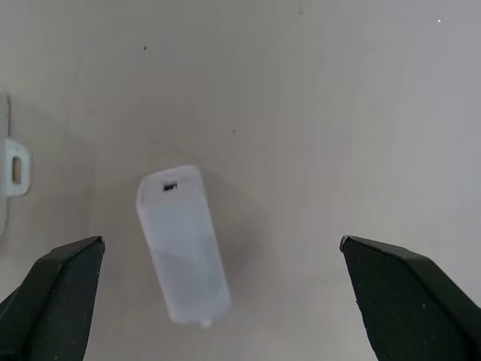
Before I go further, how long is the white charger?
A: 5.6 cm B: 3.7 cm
A: 5.6 cm
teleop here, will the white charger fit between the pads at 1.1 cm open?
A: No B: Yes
A: No
